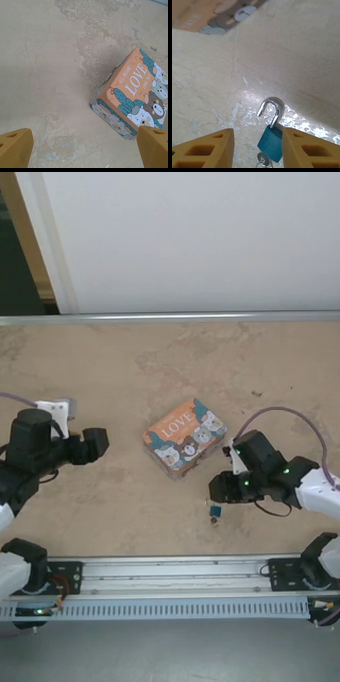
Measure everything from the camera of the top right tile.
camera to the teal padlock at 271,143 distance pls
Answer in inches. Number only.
5.3
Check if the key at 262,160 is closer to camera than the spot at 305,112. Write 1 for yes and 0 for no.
0
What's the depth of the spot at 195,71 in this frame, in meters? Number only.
0.188
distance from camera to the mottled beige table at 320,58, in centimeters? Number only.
11.4
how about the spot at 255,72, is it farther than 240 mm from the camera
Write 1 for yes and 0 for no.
0
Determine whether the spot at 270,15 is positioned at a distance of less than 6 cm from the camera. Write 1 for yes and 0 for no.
0
